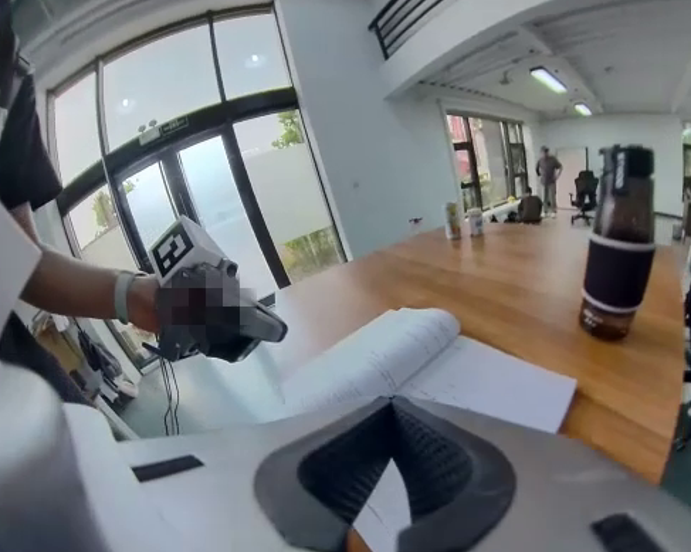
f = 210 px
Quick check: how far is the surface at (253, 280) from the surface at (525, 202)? 520 centimeters
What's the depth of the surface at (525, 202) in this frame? 335 centimeters
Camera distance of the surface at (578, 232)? 47 centimeters
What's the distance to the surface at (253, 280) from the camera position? 298 centimeters
